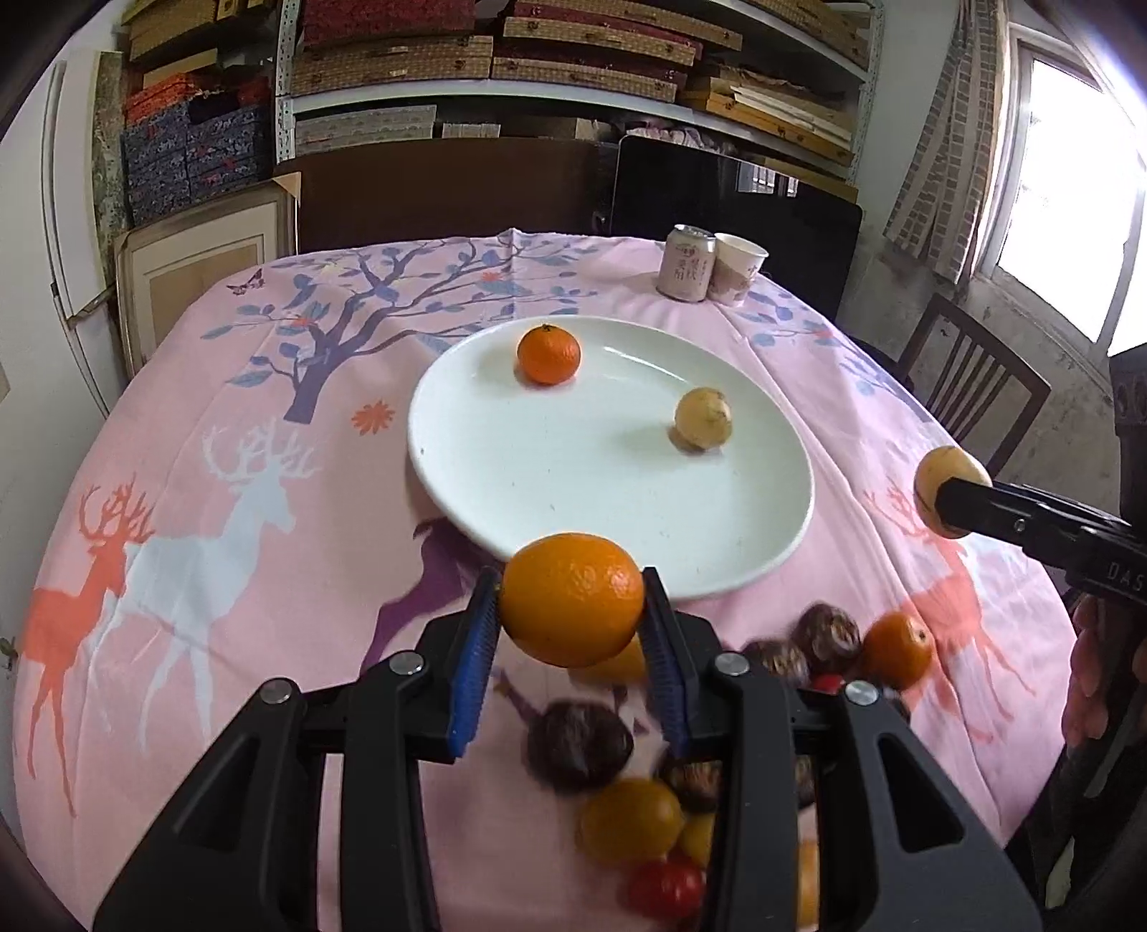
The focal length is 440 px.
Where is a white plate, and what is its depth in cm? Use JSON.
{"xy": [520, 464], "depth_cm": 26.3}
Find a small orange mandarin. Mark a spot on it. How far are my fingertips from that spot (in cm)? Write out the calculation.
Where the fingertips would meet: at (566, 587), depth ≈ 13.1 cm
Small orange mandarin: at (571, 596), depth ≈ 9.7 cm
Forward = object depth - fingertip depth = 9.7 - 13.1 = -3.4 cm
Right of the fingertips ≈ 0.1 cm
Down from the fingertips ≈ -0.7 cm
Distance = √(forward² + right² + down²) = √((-3.4)² + 0.1² + (-0.7)²) = 3.5 cm
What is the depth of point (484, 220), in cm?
104.8
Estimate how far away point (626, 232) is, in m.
1.094
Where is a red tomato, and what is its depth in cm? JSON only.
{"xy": [830, 681], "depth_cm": 16.4}
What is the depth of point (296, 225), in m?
0.854
